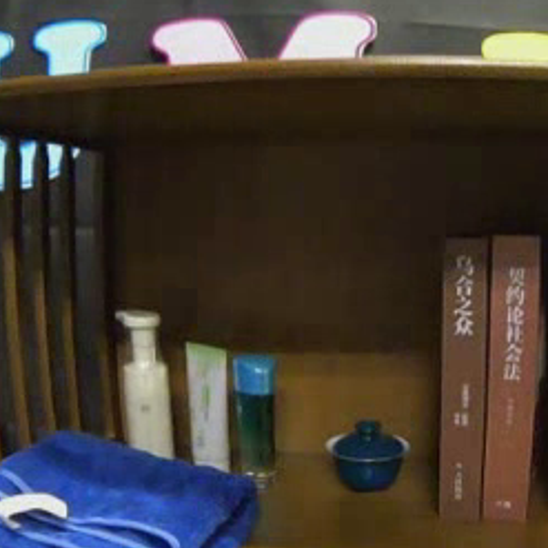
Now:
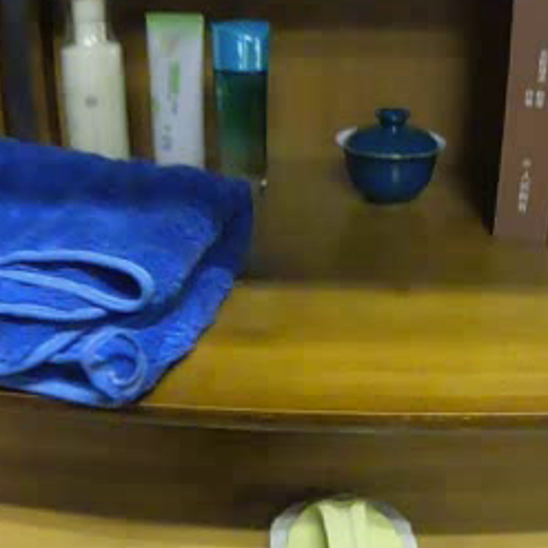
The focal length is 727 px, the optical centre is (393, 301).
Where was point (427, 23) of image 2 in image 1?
[394, 346]
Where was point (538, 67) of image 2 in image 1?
[462, 396]
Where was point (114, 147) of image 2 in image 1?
[161, 443]
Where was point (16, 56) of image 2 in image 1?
[90, 357]
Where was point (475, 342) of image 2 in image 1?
out of view
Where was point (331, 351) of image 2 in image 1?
out of view
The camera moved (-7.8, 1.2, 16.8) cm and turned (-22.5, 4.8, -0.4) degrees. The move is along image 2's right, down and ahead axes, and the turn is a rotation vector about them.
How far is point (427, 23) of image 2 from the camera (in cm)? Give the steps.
In image 1: (394, 346)
Lens distortion: too large to triangulate
Depth ~ 53.5 cm
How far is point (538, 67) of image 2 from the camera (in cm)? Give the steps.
In image 1: (462, 396)
Lens distortion: too large to triangulate
Depth ~ 40.1 cm
